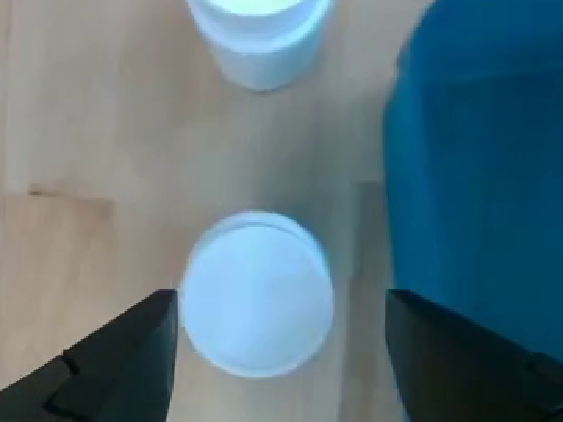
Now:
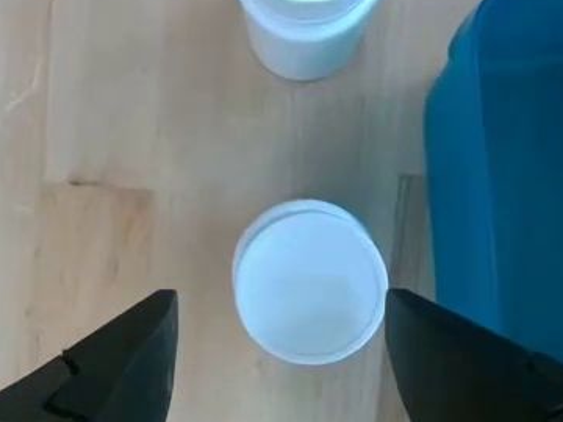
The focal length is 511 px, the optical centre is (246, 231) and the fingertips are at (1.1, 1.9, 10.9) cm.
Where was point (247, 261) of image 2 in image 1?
[194, 275]
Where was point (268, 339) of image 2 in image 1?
[215, 353]
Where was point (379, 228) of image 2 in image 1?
[333, 237]
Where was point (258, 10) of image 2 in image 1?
[209, 24]
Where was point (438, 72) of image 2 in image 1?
[388, 83]
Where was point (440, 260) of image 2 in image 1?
[395, 267]
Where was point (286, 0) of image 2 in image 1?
[235, 15]
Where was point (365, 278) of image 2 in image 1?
[313, 292]
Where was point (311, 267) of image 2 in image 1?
[256, 279]
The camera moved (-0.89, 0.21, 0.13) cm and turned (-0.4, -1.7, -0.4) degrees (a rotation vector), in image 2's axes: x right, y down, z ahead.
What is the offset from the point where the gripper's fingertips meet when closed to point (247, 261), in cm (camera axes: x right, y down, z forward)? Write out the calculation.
Match in image 1: (194, 275)
Lens distortion: small
Corrected for the turn = (194, 275) rotated by (0.4, 1.7, 0.4) degrees = (209, 271)
Parallax in x = 209 - 247 = -38 px
Pixels from centre = 209 - 246 = -37 px
Depth = (focal length * move right - pixels from centre * move ahead) / parallax = (511 * (-0.89) - (-37) * 0.13) / (-38) = (-454.79 - (-4.81)) / (-38) = -449.98 / (-38) = 11.8 cm
Right of the camera = (x - centre x) * depth / focal length = (247 - 246) * 11.8 / 511 = 0.0 cm
Down from the camera = (y - centre y) * depth / focal length = (261 - 231) * 11.8 / 511 = 0.7 cm
Offset = (right, down, depth) - fingertips = (0.0, 0.7, 11.8) - (1.1, 1.9, 10.9) = (-1.1, -1.2, 0.9) cm
Between the fingers? maybe
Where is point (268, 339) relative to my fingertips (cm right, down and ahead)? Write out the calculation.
Match in image 1: (215, 353)
Lens distortion: small
Corrected for the turn = (215, 353) rotated by (0.4, 1.7, 0.4) degrees = (229, 349)
Parallax in x = 229 - 268 = -39 px
Pixels from centre = 229 - 246 = -17 px
Depth = (focal length * move right - pixels from centre * move ahead) / parallax = (511 * (-0.89) - (-17) * 0.13) / (-39) = (-454.79 - (-2.21)) / (-39) = -452.58 / (-39) = 11.6 cm
Right of the camera = (x - centre x) * depth / focal length = (268 - 246) * 11.6 / 511 = 0.5 cm
Down from the camera = (y - centre y) * depth / focal length = (339 - 231) * 11.6 / 511 = 2.5 cm
Offset = (right, down, depth) - fingertips = (0.5, 2.5, 11.6) - (1.1, 1.9, 10.9) = (-0.6, 0.6, 0.7) cm
Between the fingers? yes
